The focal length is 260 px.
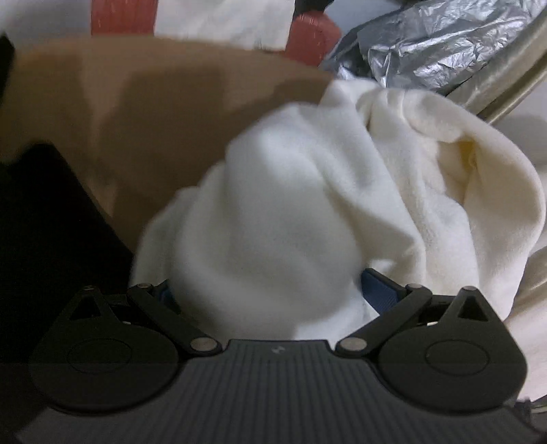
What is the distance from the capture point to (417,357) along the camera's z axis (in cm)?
5.4

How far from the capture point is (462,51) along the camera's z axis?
51.8 centimetres

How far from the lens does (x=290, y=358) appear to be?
0.059 m

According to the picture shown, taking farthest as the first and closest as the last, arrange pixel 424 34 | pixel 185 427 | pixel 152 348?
pixel 424 34 > pixel 152 348 > pixel 185 427

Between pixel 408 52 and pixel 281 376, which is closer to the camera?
pixel 281 376

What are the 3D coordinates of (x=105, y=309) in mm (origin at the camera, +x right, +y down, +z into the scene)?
(-59, 29, 69)

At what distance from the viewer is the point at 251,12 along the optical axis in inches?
11.04

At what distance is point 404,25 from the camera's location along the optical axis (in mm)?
516

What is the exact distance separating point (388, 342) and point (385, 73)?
834mm

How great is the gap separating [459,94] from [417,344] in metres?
0.998

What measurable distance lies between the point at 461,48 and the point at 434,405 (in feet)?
3.133

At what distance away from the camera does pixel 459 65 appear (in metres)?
0.565

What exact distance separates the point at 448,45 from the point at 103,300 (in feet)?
3.143

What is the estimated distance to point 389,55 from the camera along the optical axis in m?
0.592

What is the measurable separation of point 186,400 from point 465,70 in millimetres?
1021

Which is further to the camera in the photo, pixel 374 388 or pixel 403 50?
pixel 403 50

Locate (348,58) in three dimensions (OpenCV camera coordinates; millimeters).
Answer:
(207, -497, 626)

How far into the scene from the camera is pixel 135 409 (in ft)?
0.127

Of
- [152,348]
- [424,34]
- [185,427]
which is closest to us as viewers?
[185,427]

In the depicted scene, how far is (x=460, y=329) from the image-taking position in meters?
0.060

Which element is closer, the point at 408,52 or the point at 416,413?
the point at 416,413

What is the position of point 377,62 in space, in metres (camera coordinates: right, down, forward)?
(0.298, -0.491, 0.615)

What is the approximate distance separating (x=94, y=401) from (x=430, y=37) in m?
0.936
